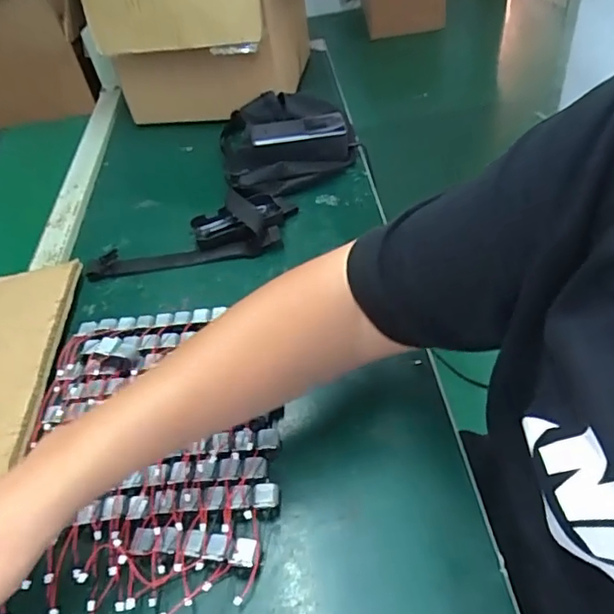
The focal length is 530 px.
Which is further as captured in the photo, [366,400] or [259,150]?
[259,150]

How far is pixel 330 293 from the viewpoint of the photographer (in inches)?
14.92

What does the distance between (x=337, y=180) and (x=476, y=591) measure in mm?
519

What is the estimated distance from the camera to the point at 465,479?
1.334 ft

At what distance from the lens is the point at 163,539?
0.391 metres

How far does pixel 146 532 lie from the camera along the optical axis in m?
0.403

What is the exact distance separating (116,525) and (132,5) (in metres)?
0.717

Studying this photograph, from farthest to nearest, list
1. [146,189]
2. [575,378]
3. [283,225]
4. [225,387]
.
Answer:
[146,189], [283,225], [225,387], [575,378]

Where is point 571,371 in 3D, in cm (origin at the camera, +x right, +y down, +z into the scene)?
(13.4, 3.3, 26.7)

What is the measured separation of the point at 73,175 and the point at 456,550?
70.4 cm

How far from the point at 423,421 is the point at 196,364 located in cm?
20.3

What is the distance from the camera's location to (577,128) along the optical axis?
0.264 metres

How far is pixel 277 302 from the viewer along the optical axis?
38.0 cm

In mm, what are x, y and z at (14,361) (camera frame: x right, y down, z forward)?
(-290, 54, 527)

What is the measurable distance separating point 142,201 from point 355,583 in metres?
0.579

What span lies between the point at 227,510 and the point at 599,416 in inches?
10.69

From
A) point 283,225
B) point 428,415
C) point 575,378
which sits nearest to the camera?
point 575,378

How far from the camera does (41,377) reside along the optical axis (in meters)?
0.505

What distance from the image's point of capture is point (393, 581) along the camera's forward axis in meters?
0.372

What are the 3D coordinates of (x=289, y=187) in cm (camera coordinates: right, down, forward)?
(-2.4, -16.0, 70.3)

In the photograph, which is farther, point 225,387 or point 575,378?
point 225,387

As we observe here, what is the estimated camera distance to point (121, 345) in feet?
1.651

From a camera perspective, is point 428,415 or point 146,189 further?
point 146,189
